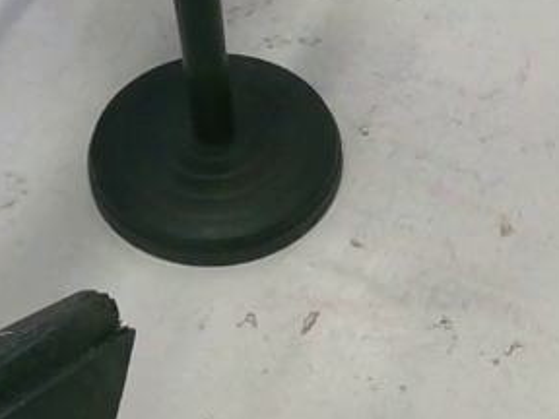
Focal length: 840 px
Determine the distance from pixel (x=185, y=330) to pixel (x=228, y=369). Give it in inches. Digits only. 0.9
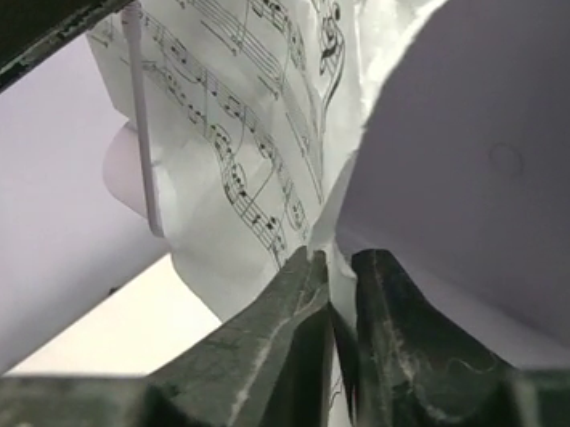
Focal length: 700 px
Determine the distance from pixel (x=455, y=124) to pixel (x=132, y=233). Give it in inches. Digits only. 27.4
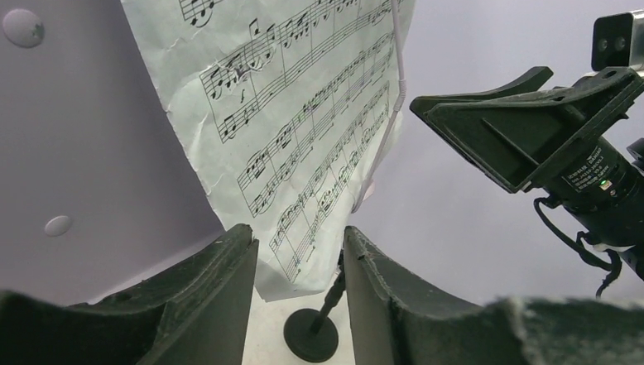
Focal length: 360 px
Determine the distance from pixel (x=111, y=89) to pixel (x=375, y=213). Give it in inches. Digits only. 29.6
